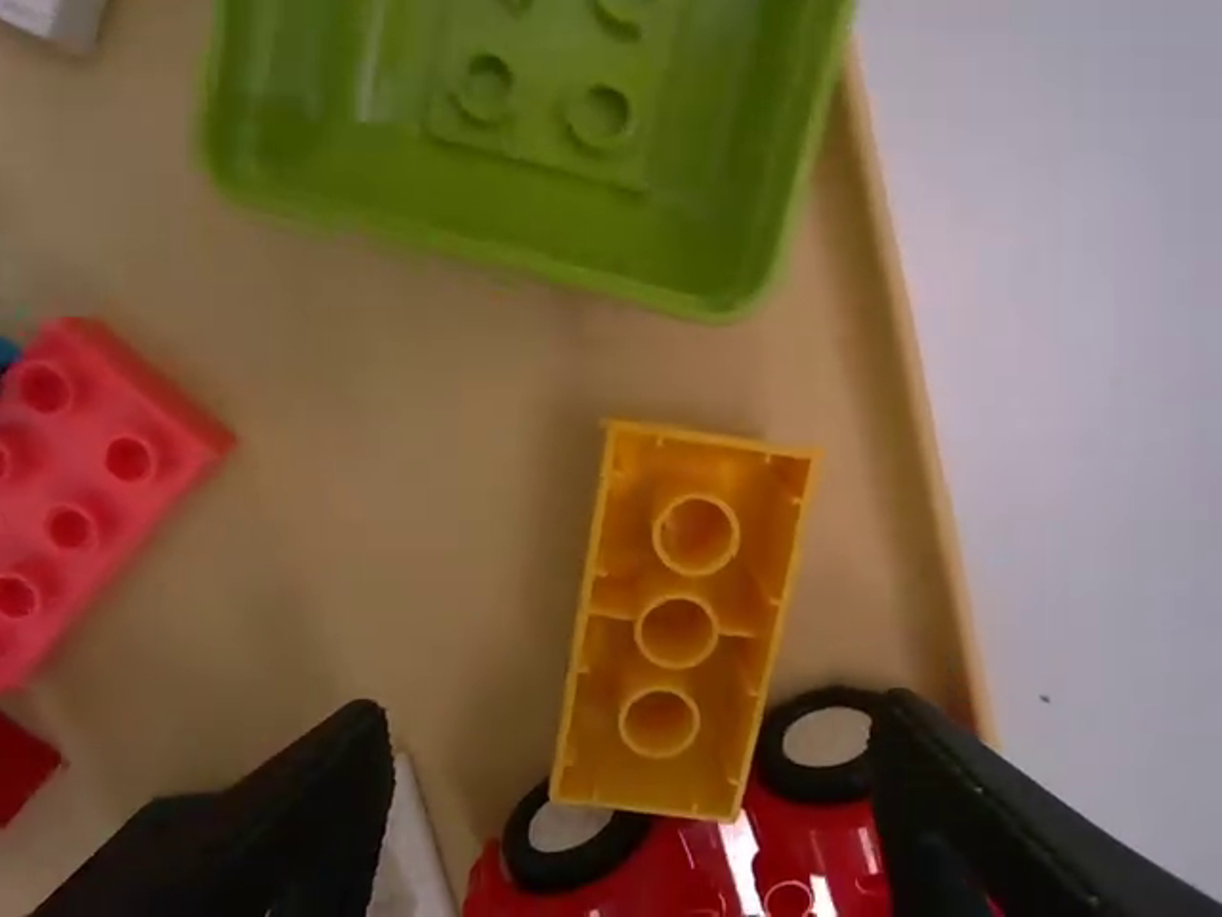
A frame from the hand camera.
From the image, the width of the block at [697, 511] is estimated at 3 centimetres.
